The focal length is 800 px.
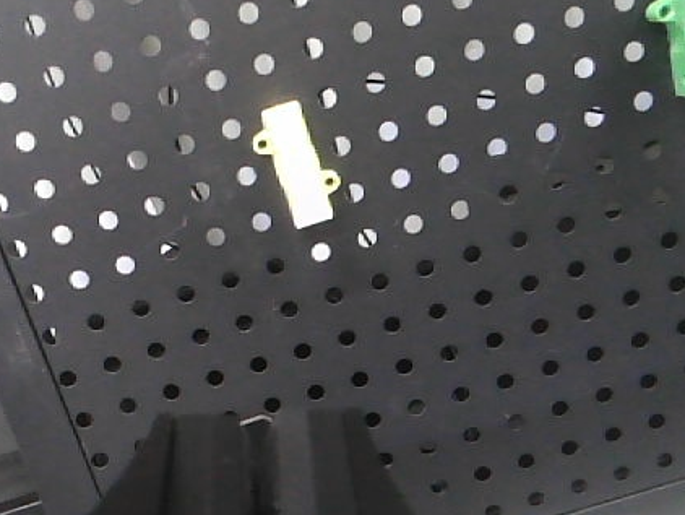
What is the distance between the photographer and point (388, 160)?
0.843ft

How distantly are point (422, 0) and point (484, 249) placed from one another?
0.265 ft

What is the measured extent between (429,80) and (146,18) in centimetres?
8.8

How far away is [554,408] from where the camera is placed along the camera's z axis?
0.942ft

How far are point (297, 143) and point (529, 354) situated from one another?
109mm

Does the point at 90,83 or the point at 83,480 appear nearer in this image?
the point at 90,83

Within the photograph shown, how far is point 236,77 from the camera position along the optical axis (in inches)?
9.62

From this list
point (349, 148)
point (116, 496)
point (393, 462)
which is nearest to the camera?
point (116, 496)

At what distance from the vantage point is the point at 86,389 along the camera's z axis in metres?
0.261

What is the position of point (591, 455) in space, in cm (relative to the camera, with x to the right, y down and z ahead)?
(8.6, 6.9, 29.2)

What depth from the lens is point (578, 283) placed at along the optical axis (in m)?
0.275

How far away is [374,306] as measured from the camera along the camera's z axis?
26.8cm

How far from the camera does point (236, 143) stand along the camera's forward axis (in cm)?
24.9

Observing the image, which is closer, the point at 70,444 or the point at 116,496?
the point at 116,496

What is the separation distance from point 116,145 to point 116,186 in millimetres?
13

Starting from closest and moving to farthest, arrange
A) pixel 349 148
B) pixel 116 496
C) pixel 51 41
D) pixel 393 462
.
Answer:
1. pixel 116 496
2. pixel 51 41
3. pixel 349 148
4. pixel 393 462

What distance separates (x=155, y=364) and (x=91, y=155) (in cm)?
7.2

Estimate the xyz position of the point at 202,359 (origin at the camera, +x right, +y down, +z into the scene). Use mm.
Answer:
(-47, 34, 265)

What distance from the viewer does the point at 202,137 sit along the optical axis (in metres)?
0.247

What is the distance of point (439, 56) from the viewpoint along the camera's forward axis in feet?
0.824

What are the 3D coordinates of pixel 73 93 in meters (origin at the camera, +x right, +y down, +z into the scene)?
(-0.082, -0.050, 0.239)

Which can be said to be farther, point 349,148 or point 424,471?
point 424,471

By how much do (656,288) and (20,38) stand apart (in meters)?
0.218
